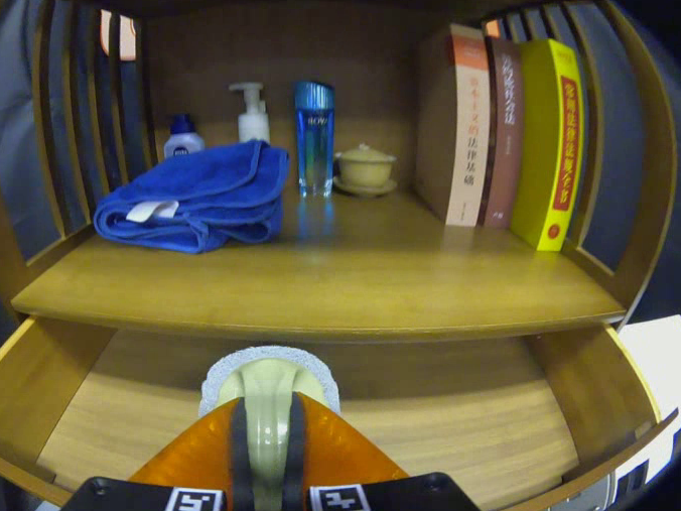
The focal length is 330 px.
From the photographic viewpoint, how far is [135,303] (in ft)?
0.652

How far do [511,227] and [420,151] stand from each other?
0.196 metres

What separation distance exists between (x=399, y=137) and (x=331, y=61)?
171 millimetres

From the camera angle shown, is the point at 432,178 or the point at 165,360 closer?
the point at 165,360

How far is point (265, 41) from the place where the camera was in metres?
0.397

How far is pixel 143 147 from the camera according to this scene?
42.8 centimetres

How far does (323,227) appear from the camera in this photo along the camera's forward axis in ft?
1.156

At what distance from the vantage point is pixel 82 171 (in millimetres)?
278

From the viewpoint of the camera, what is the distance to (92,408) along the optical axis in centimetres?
21.2

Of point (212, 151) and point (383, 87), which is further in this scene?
point (383, 87)

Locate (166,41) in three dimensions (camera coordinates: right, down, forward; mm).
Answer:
(-246, -406, 368)

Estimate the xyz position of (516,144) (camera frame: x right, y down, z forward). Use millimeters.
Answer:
(216, -148, 331)

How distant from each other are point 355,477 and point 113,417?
0.266 metres

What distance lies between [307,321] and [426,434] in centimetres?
16.2

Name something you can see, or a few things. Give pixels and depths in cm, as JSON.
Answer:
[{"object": "tall blue bottle", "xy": [314, 138], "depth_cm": 43.2}, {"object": "small blue-capped bottle", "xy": [182, 138], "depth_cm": 42.0}, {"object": "folded blue towel", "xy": [199, 199], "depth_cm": 27.7}, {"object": "pale green scrubber", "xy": [268, 372], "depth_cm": 14.3}, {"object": "lidded cup", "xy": [365, 168], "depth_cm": 42.9}, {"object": "wooden drawer", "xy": [447, 421], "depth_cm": 24.6}]

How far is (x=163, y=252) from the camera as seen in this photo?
27.6cm

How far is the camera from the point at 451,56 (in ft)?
0.946

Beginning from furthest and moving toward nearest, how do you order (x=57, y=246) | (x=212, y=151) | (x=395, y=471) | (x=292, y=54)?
(x=292, y=54)
(x=212, y=151)
(x=57, y=246)
(x=395, y=471)
